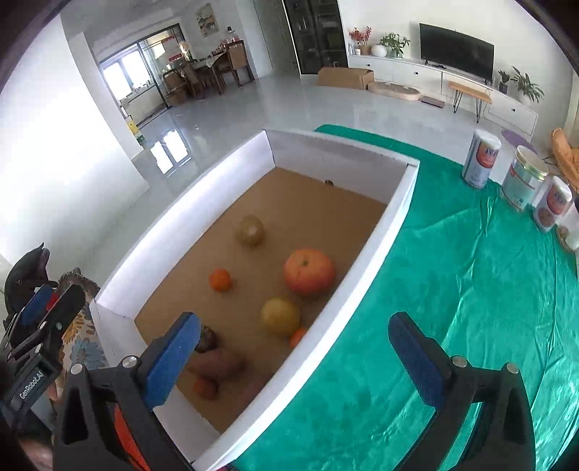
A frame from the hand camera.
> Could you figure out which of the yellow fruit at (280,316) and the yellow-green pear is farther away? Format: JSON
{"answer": "yellow-green pear"}
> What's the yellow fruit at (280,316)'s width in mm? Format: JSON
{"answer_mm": 50}
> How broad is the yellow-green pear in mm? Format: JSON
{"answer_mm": 49}
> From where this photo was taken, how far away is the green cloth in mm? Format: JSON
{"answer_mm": 239}
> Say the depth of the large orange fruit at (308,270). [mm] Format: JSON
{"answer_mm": 272}
